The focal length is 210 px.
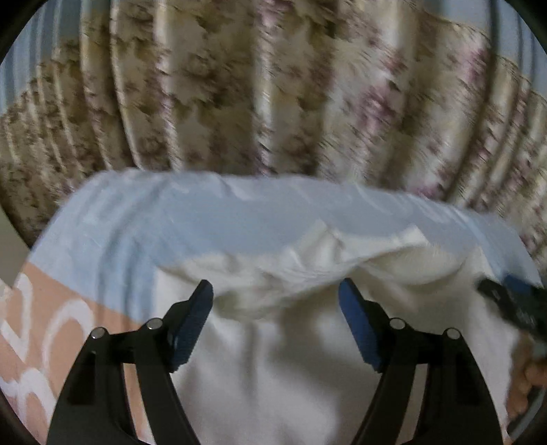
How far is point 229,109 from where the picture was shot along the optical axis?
1.549ft

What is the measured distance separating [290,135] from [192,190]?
286 millimetres

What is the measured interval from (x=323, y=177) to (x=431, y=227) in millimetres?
353

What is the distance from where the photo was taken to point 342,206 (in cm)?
27.3

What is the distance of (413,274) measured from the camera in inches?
7.63

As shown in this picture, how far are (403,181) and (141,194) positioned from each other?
613 millimetres

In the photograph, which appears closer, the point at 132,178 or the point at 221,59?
the point at 132,178

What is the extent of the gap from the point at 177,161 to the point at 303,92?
0.333 metres

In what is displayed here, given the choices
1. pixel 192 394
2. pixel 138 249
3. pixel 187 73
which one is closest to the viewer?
pixel 192 394

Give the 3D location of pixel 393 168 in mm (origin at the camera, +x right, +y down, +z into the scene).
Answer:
(325, -147, 501)

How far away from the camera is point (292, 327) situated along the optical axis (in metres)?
0.162

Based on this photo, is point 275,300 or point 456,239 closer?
point 275,300

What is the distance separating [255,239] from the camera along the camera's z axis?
226 millimetres

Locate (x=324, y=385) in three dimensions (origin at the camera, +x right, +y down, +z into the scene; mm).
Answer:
(39, 126, 126)

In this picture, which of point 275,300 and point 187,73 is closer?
point 275,300

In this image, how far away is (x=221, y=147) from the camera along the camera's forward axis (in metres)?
0.525

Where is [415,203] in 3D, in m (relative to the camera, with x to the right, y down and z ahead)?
(0.236, -0.032, 0.297)

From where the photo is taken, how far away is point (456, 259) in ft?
0.663

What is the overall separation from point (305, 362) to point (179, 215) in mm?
220

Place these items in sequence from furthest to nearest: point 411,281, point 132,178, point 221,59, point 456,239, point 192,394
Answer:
point 221,59
point 132,178
point 456,239
point 411,281
point 192,394

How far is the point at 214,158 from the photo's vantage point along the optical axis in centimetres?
52.3

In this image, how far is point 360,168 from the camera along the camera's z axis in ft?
1.409

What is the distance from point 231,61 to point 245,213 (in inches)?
15.55
